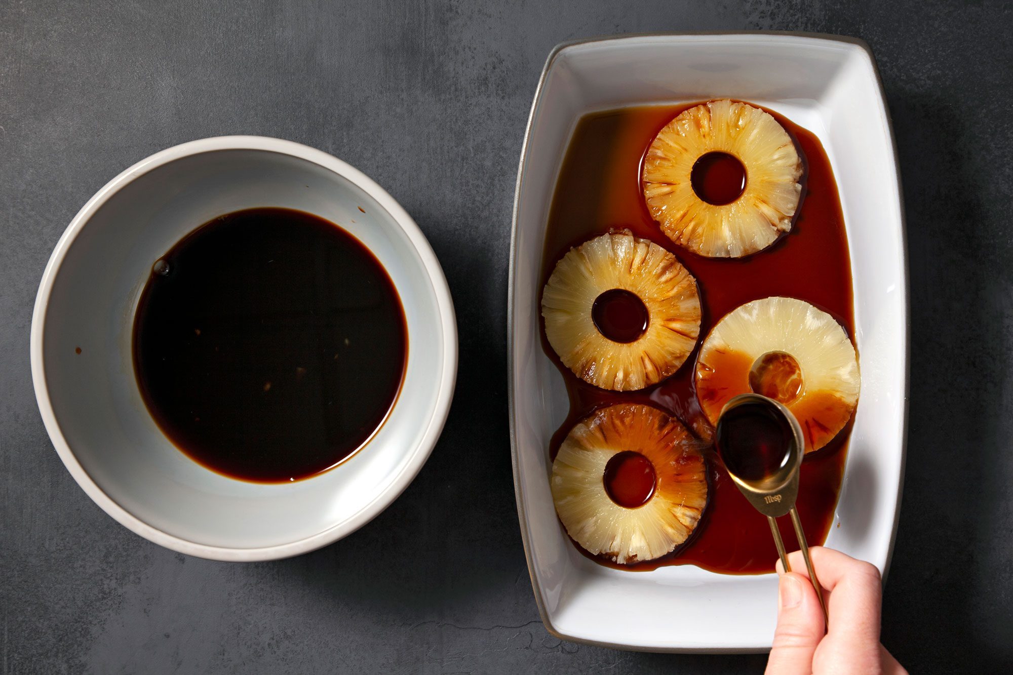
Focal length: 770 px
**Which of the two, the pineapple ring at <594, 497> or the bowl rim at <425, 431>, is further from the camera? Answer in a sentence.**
Ranking the pineapple ring at <594, 497> and the bowl rim at <425, 431> by depth, the farther comes out as the pineapple ring.

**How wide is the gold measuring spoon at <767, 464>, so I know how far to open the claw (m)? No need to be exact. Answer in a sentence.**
The width across the gold measuring spoon at <767, 464> works out to 0.04 metres.

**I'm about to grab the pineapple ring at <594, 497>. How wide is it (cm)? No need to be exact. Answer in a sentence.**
Measured across, the pineapple ring at <594, 497> comes to 8 centimetres.

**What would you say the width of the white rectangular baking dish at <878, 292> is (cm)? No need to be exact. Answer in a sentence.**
The true width of the white rectangular baking dish at <878, 292> is 21 centimetres.

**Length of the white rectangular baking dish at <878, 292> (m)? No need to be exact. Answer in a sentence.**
The longest visible dimension of the white rectangular baking dish at <878, 292> is 0.33 metres.

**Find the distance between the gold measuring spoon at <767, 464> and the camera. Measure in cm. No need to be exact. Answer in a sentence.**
The camera is separated from the gold measuring spoon at <767, 464> by 40 centimetres.

